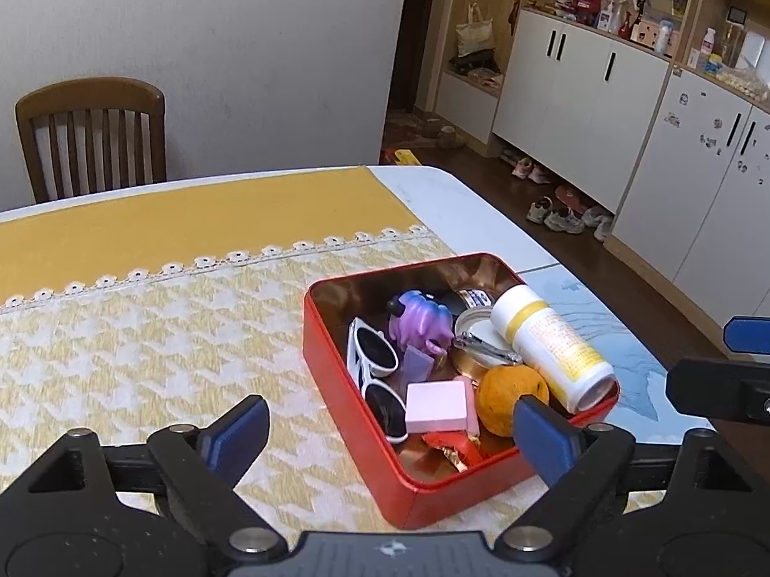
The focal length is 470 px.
Judging by depth from the camera, is the purple toy closer or farther than the red-rimmed tin box seen at <415, 486>?
Answer: farther
Which way in the image, up or down, should the robot move the purple toy to put it at the red-rimmed tin box seen at <415, 486>?
Answer: down
From the pink block seen at <436, 405> to the red-rimmed tin box seen at <415, 486>: what is the 3D move in camera-relative left/right, up/down and forward/back? (Unit: inches) A rough figure will do. Positive means right and up and forward.
Answer: [-1, -1, -3]
Is the pink block seen at <436, 405> narrow enough for fingers limited to a 3 inches opening?
Answer: yes
